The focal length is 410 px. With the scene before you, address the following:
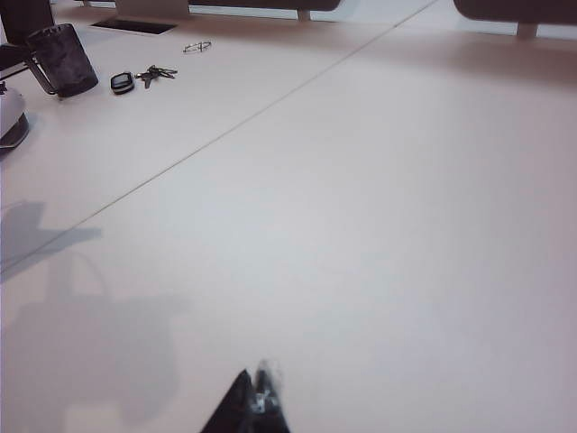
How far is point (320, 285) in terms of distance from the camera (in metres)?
0.288

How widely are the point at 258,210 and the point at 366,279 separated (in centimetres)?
12.5

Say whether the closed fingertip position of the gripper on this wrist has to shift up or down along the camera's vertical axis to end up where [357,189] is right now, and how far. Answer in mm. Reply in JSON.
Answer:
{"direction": "up", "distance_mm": 60}

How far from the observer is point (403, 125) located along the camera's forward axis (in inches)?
16.95

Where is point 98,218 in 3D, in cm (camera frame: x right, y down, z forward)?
(-19.1, 0.3, 40.3)

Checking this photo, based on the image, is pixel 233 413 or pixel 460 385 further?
pixel 460 385

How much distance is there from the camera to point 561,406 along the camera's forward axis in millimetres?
201

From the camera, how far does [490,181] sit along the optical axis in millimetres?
338

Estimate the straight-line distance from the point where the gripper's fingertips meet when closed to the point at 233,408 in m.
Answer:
0.012

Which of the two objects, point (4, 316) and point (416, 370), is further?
point (4, 316)

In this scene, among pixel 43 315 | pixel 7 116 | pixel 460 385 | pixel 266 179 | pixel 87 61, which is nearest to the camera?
pixel 460 385

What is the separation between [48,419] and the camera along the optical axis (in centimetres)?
24.9

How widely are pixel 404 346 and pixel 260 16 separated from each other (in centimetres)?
80.5

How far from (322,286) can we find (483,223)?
12.9cm

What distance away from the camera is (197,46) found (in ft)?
2.546

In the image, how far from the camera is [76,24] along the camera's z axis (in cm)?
116.2

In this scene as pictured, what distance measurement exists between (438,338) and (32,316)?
0.297 meters

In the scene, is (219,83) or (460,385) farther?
(219,83)

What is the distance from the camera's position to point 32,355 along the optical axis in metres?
0.289

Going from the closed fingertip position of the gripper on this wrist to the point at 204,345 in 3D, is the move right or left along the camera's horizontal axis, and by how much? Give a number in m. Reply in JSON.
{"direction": "left", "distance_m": 0.050}

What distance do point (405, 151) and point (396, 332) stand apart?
0.662 ft

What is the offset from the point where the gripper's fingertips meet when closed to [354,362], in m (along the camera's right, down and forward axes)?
(0.045, 0.049, 0.144)

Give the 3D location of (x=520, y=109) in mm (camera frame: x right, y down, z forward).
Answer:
(227, -105, 412)

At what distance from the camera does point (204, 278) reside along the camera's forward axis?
314 mm

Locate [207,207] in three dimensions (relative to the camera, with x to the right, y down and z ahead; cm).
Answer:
(-8.1, -0.8, 38.4)

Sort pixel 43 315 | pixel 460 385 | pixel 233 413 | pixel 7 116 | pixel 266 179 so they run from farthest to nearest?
1. pixel 7 116
2. pixel 266 179
3. pixel 43 315
4. pixel 460 385
5. pixel 233 413

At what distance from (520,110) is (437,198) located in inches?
6.34
